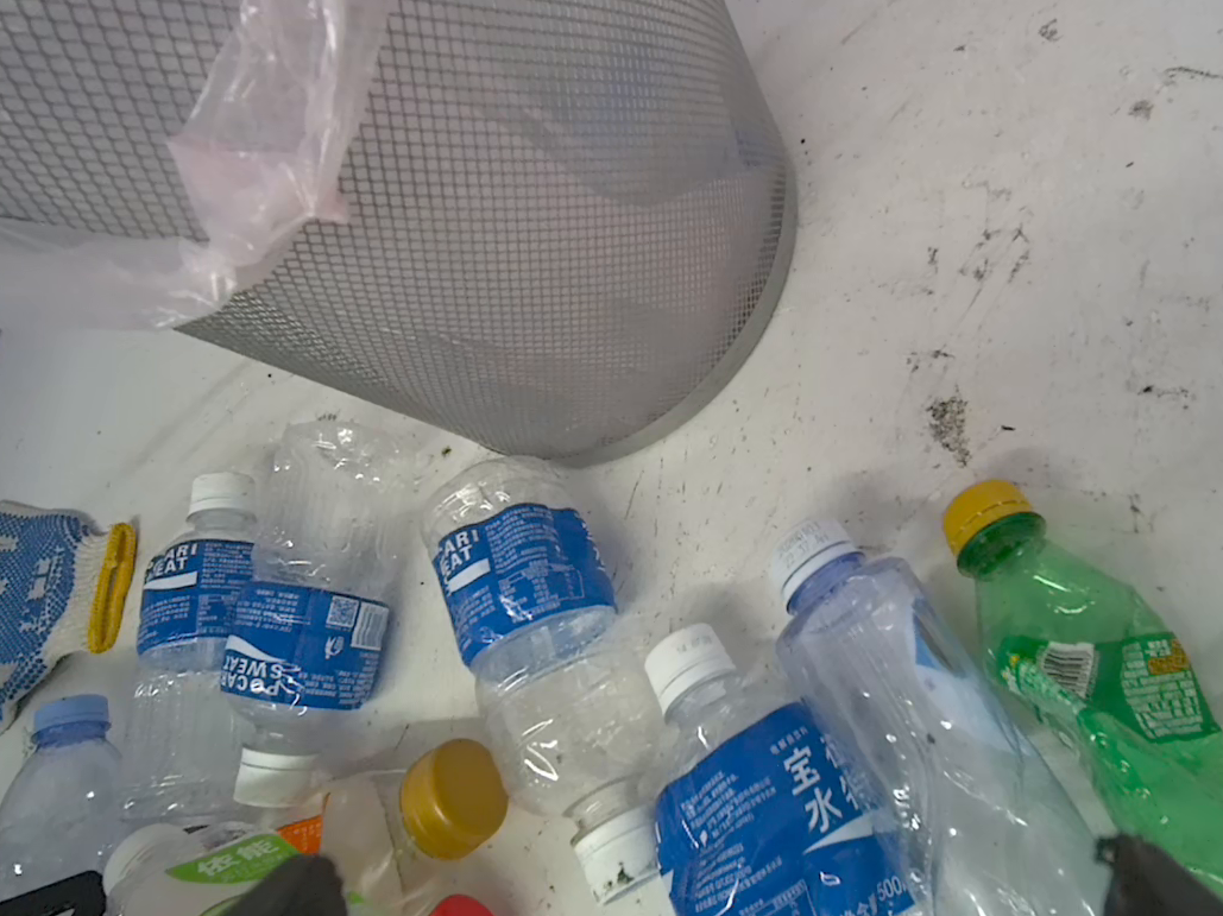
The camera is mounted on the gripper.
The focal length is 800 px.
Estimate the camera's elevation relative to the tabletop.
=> 0.309 meters.
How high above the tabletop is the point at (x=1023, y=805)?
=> 0.047 meters.
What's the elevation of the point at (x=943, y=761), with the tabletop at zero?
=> 0.052 meters.
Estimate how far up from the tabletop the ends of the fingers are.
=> 0.213 meters.
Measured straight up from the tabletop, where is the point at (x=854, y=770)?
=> 0.035 meters.
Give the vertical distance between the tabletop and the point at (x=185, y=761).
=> 0.052 meters.
